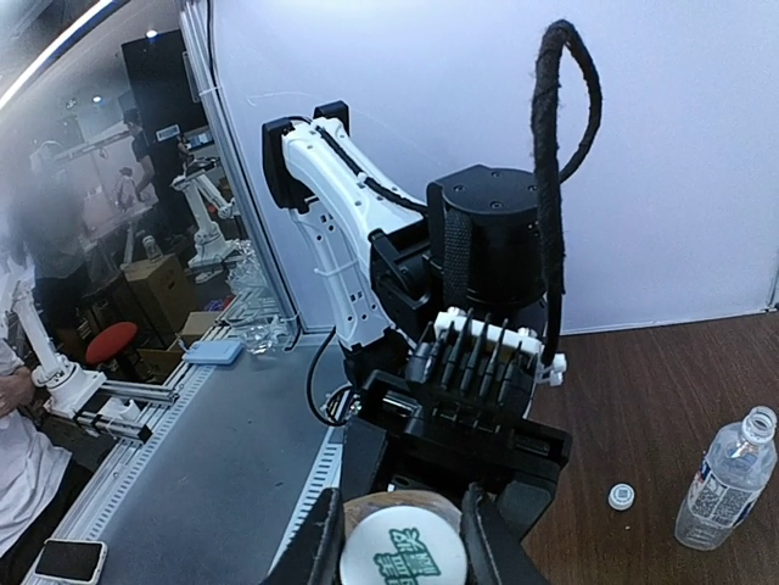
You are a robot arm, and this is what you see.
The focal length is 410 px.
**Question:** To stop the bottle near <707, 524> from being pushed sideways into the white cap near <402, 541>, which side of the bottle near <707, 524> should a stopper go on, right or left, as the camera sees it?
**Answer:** Left.

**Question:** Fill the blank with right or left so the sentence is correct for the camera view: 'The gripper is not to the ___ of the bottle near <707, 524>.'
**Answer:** Right.

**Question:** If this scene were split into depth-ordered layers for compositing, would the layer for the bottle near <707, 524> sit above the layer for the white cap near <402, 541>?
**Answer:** No.

